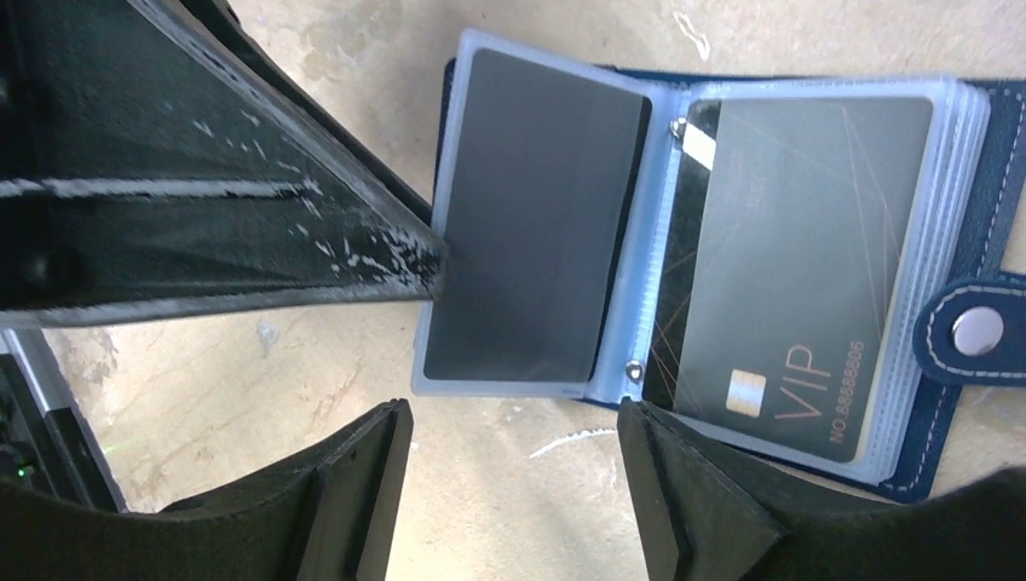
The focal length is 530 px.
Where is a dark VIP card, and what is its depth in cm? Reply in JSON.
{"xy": [800, 168], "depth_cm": 12.7}
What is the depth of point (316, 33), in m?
0.225
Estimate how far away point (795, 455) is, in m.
0.132
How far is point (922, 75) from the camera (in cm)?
12.8
